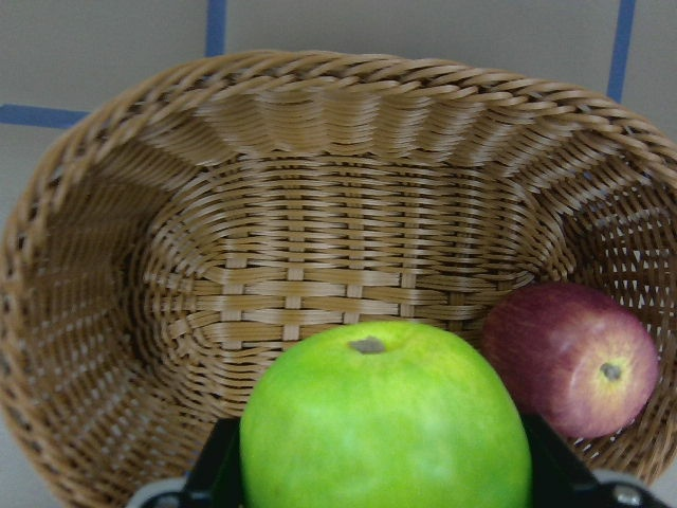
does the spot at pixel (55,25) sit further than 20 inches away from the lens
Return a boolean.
false

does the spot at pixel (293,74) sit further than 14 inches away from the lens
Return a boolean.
false

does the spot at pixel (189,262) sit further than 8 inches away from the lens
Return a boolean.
true

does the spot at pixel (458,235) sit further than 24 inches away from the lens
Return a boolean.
false

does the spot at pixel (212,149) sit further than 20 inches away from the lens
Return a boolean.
false

